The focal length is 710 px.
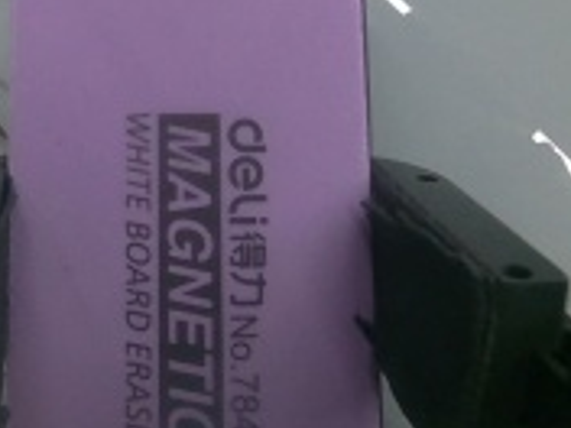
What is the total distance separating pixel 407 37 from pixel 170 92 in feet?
0.184

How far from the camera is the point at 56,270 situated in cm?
8.0

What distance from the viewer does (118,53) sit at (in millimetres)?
83

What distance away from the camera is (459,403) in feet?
0.250

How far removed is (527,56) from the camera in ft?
0.402

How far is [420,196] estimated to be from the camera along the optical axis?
0.285ft

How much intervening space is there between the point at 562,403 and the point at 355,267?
0.078ft

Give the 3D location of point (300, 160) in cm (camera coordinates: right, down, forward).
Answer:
(0.1, -0.6, 8.5)

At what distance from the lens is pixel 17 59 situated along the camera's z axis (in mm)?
82

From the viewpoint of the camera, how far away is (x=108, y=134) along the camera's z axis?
0.082 m

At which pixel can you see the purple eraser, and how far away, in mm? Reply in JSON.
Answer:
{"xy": [193, 183], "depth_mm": 82}

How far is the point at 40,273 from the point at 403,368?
4.2 cm

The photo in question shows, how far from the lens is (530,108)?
0.401 feet

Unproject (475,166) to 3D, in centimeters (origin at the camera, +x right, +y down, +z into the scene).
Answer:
(2.9, -0.8, 12.3)
